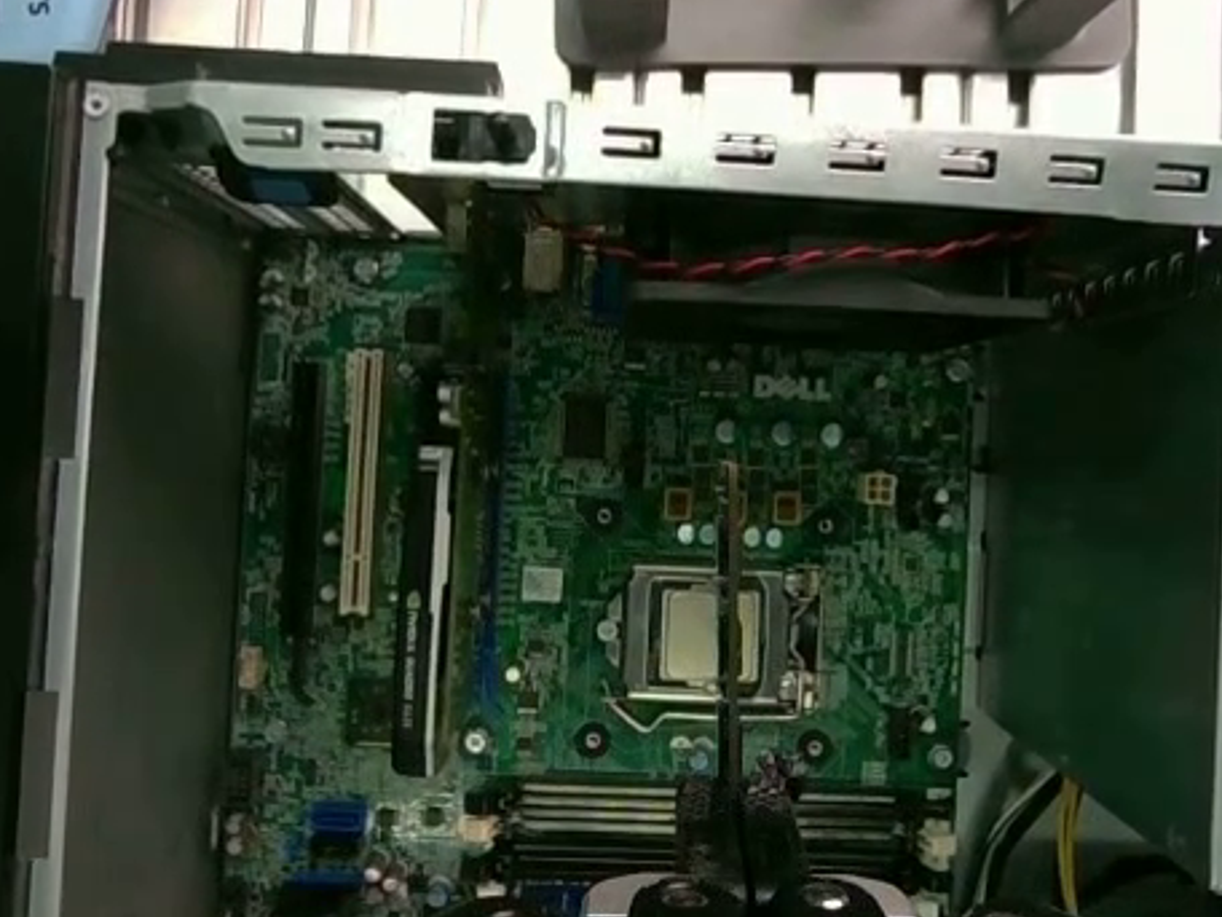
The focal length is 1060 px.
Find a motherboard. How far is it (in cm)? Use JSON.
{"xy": [475, 631], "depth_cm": 31.9}
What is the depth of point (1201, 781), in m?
0.225
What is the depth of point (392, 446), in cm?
34.7
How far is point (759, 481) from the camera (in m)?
0.359
